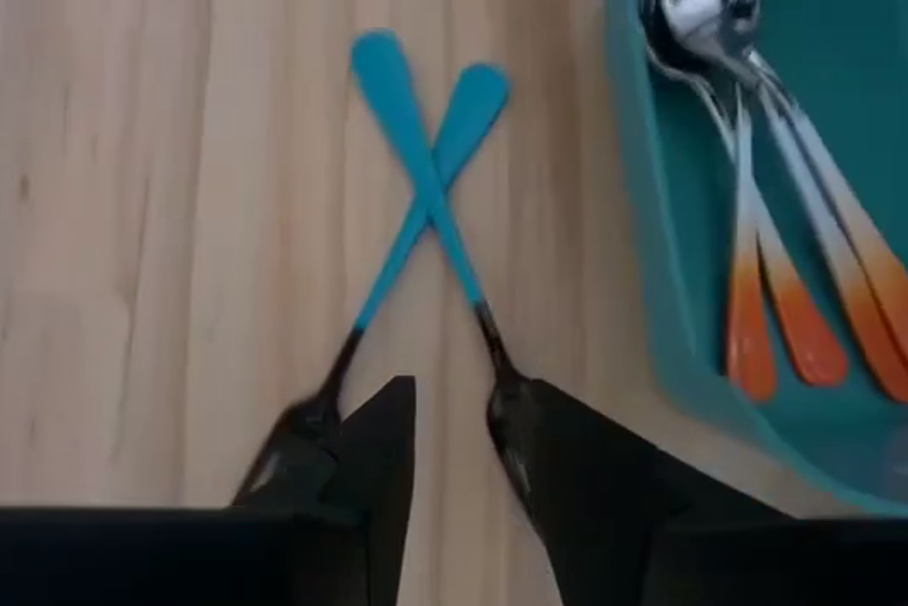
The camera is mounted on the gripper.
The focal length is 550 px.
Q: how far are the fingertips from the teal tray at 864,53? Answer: Approximately 22.6 cm
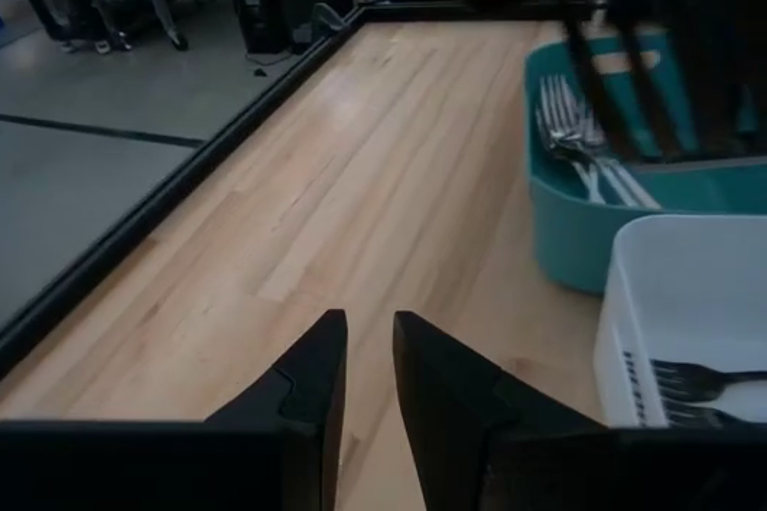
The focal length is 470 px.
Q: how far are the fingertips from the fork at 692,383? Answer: Approximately 21.9 cm
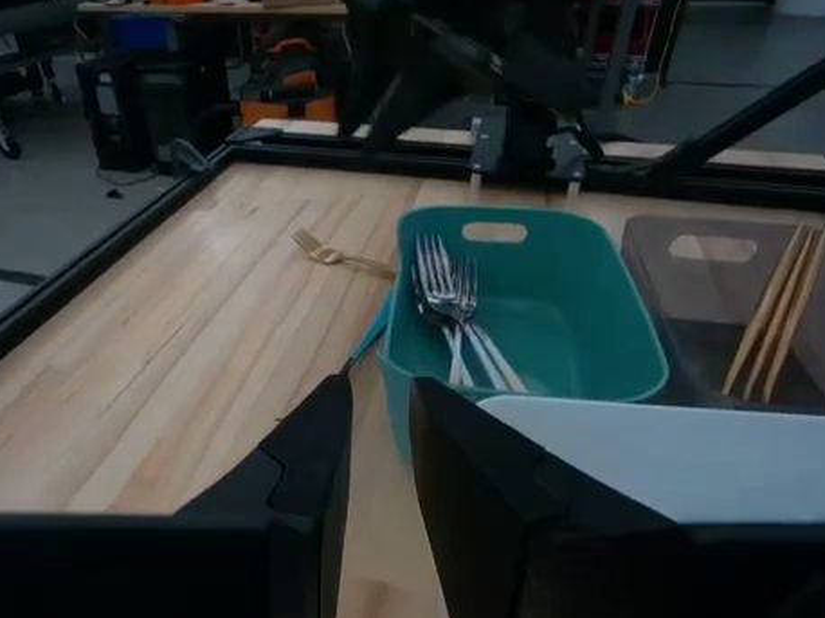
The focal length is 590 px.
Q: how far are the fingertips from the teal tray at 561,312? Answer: Approximately 37.7 cm
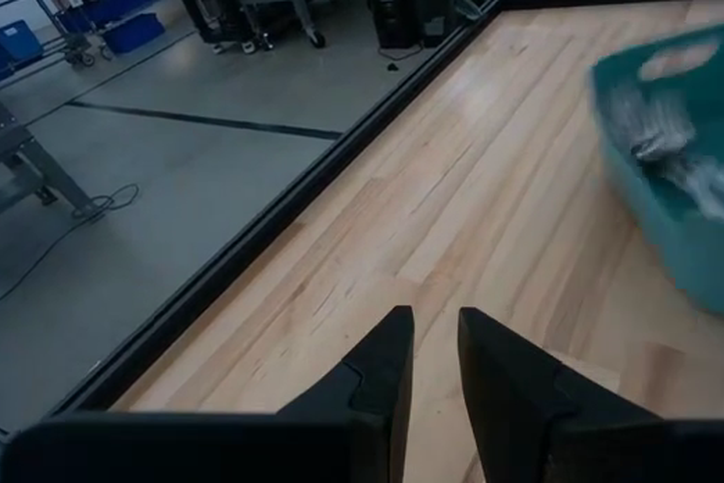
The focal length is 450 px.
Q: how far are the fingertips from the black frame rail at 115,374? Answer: Approximately 30.6 cm
